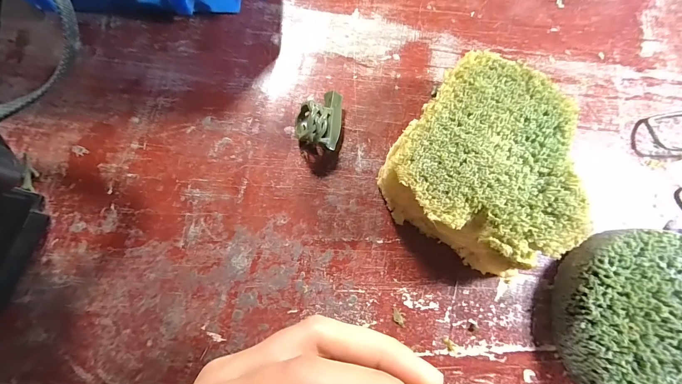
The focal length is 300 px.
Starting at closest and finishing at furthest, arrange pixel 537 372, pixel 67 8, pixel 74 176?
1. pixel 67 8
2. pixel 537 372
3. pixel 74 176

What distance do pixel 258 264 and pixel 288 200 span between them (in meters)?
0.042

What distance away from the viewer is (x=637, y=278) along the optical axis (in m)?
0.157

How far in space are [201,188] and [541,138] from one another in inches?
7.69

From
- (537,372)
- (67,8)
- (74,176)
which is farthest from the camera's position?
(74,176)

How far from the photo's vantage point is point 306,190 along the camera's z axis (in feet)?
0.618

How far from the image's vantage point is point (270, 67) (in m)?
0.211

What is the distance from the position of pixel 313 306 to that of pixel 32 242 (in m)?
0.166

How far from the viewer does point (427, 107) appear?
0.522 feet

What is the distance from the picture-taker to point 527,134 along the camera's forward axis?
0.510 ft

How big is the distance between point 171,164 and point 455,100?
17.4 centimetres

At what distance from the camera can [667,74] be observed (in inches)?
8.43

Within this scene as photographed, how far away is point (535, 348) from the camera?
0.169 m

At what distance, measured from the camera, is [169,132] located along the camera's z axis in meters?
0.195

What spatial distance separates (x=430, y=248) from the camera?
0.182 meters

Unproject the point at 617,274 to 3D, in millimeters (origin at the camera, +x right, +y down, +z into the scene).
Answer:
(146, 43, 158)

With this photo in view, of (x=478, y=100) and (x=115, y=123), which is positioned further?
(x=115, y=123)

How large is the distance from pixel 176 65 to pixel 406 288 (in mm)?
213

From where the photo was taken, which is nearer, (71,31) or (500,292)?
(71,31)

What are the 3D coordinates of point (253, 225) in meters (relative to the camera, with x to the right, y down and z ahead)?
(-0.054, 0.020, 0.183)

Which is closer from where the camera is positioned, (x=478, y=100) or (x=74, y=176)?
(x=478, y=100)

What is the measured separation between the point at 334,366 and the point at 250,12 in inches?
9.26

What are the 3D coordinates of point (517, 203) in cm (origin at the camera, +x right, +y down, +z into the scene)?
(8.7, 0.6, 14.8)
